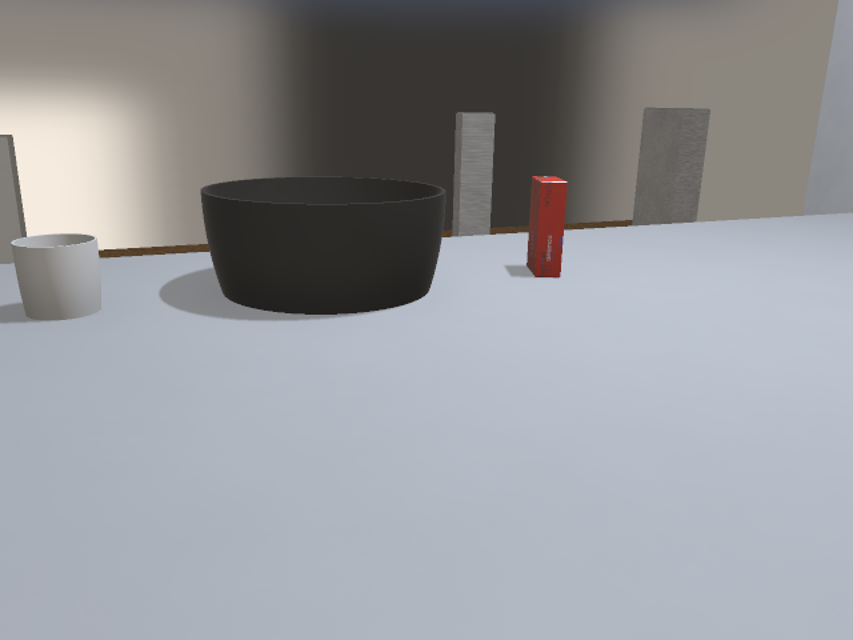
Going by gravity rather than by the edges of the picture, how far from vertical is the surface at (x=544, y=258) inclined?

0 degrees.

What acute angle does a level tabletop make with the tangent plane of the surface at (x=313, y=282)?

79 degrees.

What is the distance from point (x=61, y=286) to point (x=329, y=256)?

0.173 m.

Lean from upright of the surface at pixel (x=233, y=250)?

7 degrees.

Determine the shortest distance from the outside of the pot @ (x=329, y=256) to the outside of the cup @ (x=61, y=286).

0.072 m.

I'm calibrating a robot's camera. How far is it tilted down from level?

17 degrees.

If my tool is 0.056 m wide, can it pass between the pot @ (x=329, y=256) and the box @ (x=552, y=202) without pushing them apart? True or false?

True.

